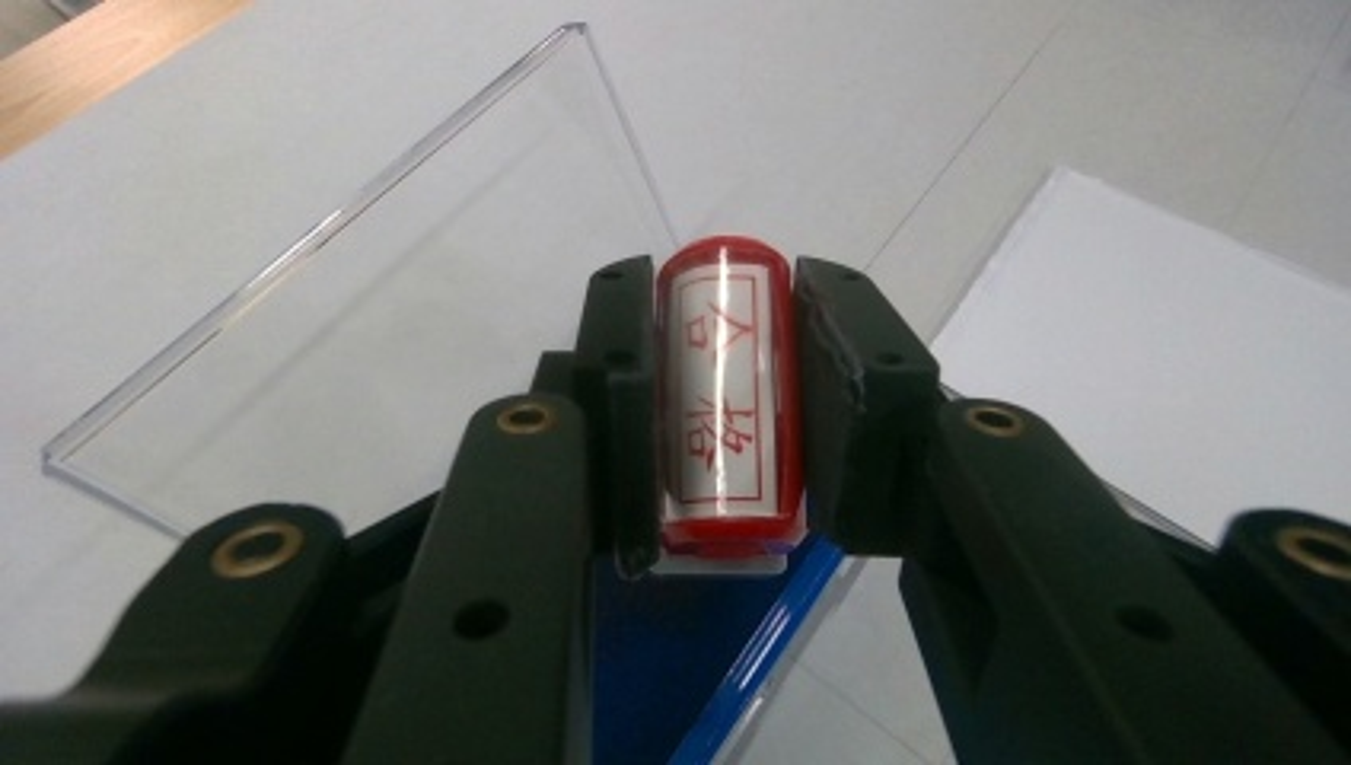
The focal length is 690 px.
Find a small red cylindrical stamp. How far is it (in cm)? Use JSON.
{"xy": [724, 291], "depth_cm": 10.6}
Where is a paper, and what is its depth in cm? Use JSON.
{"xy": [1132, 326], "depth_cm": 21.9}
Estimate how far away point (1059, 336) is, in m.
0.219
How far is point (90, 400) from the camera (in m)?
0.221
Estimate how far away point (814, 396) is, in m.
0.100
